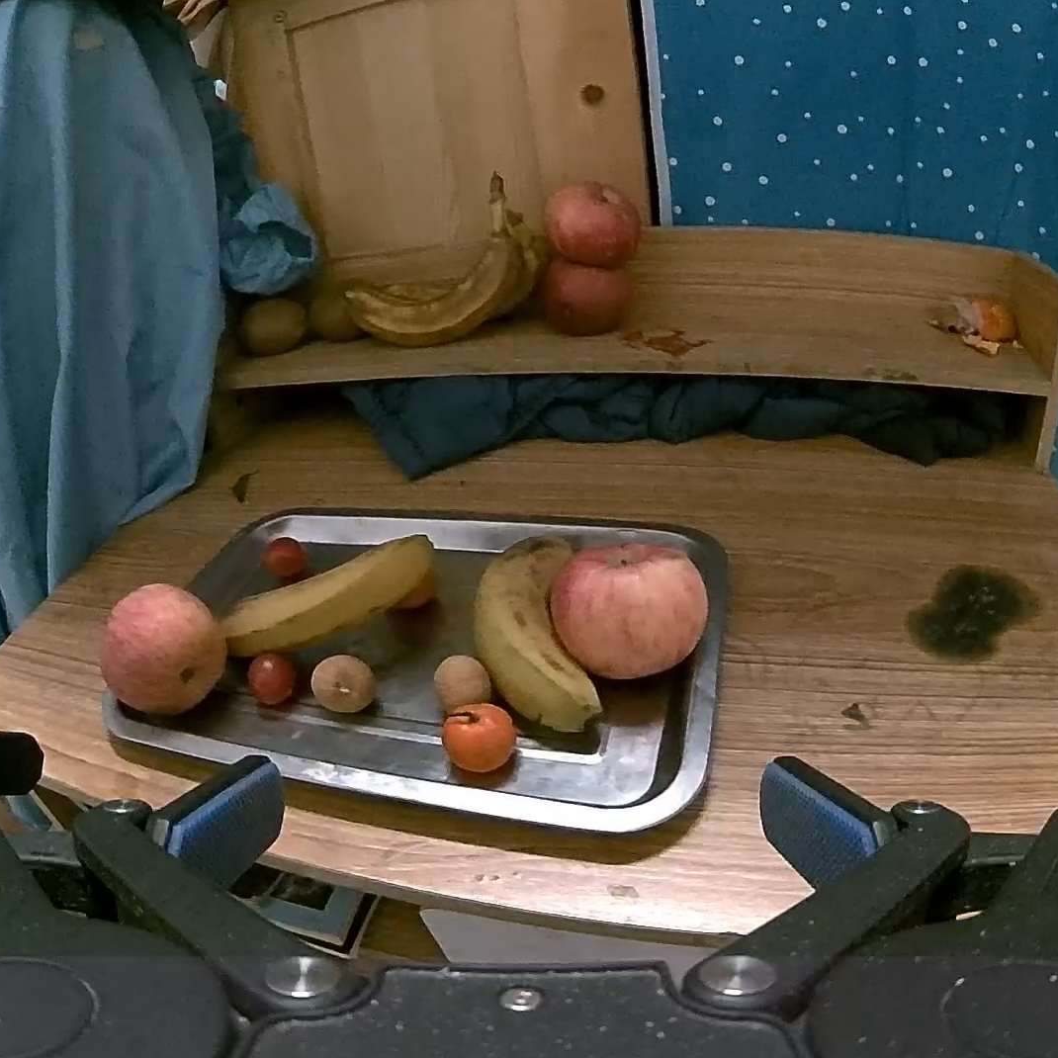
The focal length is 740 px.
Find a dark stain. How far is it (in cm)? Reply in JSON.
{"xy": [977, 602], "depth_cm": 34.3}
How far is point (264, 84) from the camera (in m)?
0.520
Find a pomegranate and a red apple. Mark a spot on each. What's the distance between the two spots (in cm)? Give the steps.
Pomegranate: at (164, 647), depth ≈ 31.1 cm
Red apple: at (631, 606), depth ≈ 30.0 cm
Gap in the image plane ≈ 20.9 cm
Depth gap = 31.1 − 30.0 = 1.1 cm
Distance = √(gap in the image plane² + depth gap²) = √(20.9² + 1.1²) = 20.9 cm
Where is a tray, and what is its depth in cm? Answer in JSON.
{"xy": [620, 776], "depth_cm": 29.3}
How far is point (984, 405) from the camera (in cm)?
43.8
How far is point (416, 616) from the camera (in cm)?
39.3
